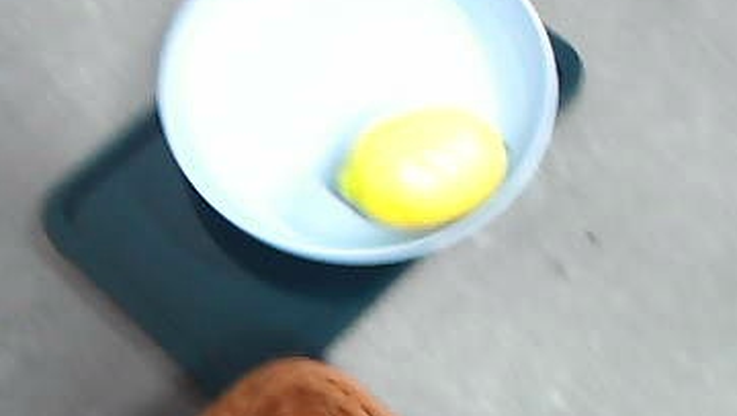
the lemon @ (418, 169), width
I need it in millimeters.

Around 54 millimeters.

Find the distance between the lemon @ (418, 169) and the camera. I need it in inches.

Around 17.1 inches.

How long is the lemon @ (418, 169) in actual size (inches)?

Around 3.2 inches.

